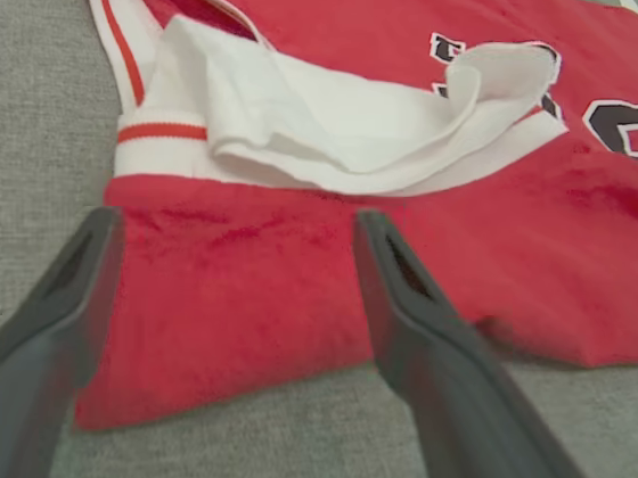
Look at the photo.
How do the spot at column 499, row 18 and the spot at column 432, row 105 compare, which is closer to the camera? Answer: the spot at column 432, row 105
In this picture, how far from the camera is the spot at column 438, row 339, in millimeters? Answer: 84 millimeters
I want to know how far the spot at column 444, row 23 is from the camera. Measure in millimeters. Answer: 259 millimeters
